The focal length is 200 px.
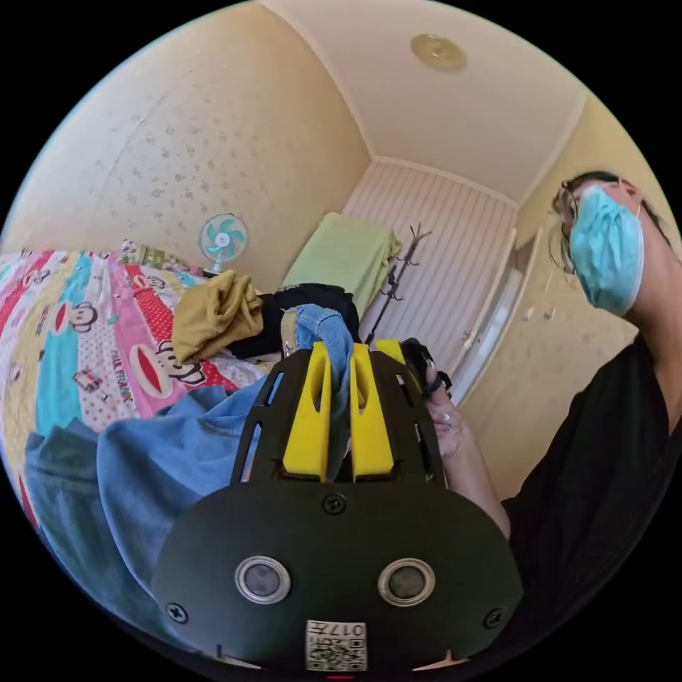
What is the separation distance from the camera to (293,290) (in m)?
0.79

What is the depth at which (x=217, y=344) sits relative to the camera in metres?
0.50

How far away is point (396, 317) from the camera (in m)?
2.42

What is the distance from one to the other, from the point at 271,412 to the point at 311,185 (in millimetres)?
2618

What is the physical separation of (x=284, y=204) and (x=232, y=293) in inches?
73.42

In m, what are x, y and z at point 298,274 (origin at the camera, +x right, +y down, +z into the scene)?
(-0.567, -0.896, 2.321)

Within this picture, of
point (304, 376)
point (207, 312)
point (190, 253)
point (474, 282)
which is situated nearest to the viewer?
point (304, 376)

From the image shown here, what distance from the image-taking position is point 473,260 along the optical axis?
193.9 cm

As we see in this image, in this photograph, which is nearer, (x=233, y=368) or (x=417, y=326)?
(x=233, y=368)

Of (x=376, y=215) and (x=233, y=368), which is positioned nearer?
(x=233, y=368)

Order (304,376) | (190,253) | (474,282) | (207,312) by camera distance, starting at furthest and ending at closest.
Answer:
(474,282)
(190,253)
(207,312)
(304,376)

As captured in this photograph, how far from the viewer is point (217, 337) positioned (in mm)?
496

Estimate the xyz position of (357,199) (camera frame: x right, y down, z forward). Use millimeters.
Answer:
(179, -2103, 2399)

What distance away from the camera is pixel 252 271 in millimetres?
1921

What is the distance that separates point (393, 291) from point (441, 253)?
760 mm

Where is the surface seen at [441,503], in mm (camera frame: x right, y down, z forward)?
(28, 46, 44)

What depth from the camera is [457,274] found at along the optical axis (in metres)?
2.04

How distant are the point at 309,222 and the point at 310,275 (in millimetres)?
706

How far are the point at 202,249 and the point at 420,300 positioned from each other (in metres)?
2.31

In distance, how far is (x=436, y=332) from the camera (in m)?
2.24

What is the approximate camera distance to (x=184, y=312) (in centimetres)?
49.6

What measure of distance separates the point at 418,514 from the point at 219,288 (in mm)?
623

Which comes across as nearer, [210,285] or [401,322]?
[210,285]
